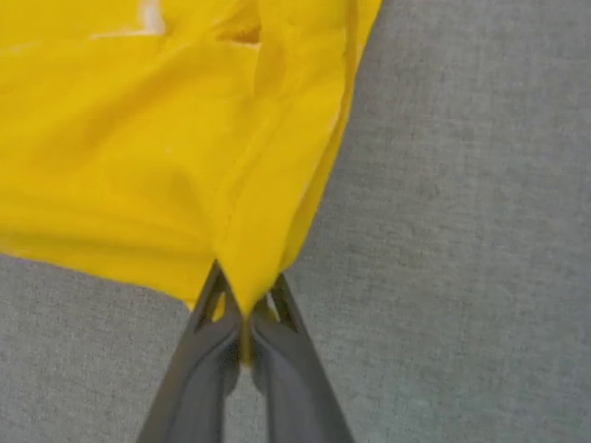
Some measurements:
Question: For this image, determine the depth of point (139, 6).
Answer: 17 centimeters

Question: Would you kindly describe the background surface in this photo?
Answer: It is a plain grey surface with a fine, fabric-like texture.

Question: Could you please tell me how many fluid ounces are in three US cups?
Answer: There are 24 US fluid ounces in three US cups.

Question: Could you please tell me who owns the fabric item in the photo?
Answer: I'm afraid the photo can't show who owns the fabric item.

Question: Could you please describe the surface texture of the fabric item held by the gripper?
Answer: It looks smooth and soft, with several folds and creases.

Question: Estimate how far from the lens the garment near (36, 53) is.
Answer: 17 centimeters

